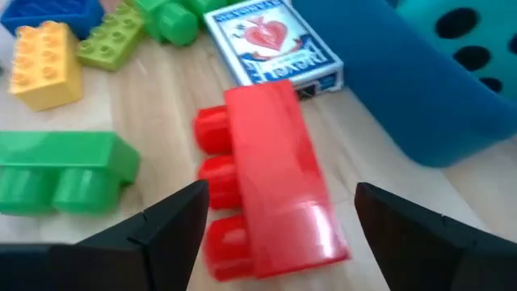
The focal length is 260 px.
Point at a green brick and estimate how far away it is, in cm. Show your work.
Position in the image: (67, 169)
Edge pixels: (69, 132), (69, 212)
Span in the image = 212 - 132 = 80 px
Physical span ~ 3.9 cm
Depth = focal length * physical span / span in the image = 260 * 3.9 / 80 = 12.7 cm
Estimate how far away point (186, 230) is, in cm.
8.2
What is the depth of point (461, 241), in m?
0.06
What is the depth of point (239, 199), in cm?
12.7
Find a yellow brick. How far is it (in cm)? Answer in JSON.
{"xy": [45, 86], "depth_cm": 16.6}
